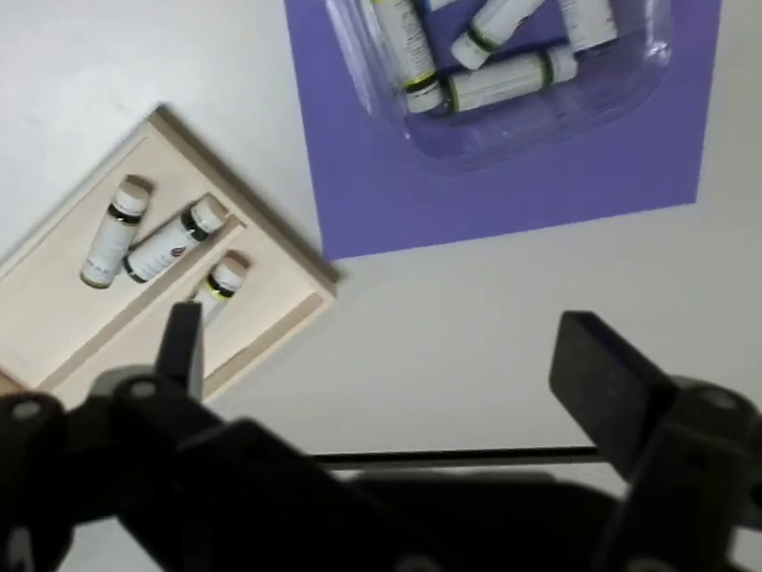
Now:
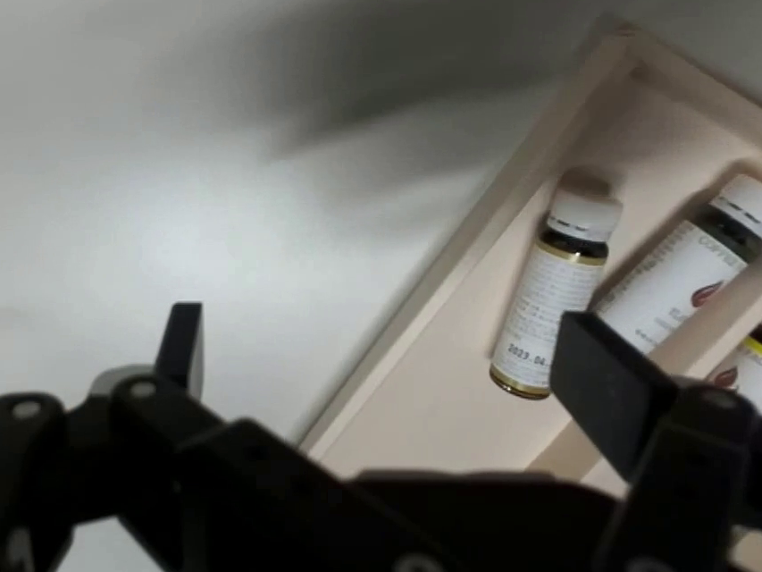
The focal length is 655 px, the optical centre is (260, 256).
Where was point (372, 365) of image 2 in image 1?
[19, 255]
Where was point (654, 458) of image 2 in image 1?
on the gripper
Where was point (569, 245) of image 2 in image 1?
[118, 214]
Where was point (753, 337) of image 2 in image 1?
[206, 278]
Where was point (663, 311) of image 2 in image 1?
[158, 256]
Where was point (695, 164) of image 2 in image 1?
[192, 188]
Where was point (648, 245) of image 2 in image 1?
[168, 222]
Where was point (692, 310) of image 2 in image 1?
[172, 258]
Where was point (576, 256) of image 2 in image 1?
[119, 220]
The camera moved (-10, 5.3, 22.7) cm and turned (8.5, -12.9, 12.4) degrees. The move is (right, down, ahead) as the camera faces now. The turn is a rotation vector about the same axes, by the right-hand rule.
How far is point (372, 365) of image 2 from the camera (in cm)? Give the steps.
Match in image 1: (19, 255)
Lens distortion: small
Corrected for the turn = (19, 255) rotated by (-8.5, 12.9, -12.4) degrees = (188, 384)
Disparity in x = 188 - 372 = -184 px
Pixels from centre = 188 - 260 = -72 px
Depth = (focal length * move right - pixels from centre * move ahead) / disparity = (655 * (-10) - (-72) * 22.7) / (-184) = (-6550 - (-1634.4)) / (-184) = -4915.6 / (-184) = 26.7 cm
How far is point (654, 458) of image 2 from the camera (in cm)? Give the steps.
Match in image 1: it moves with the camera, so can't triangulate
Depth ~ 9.2 cm
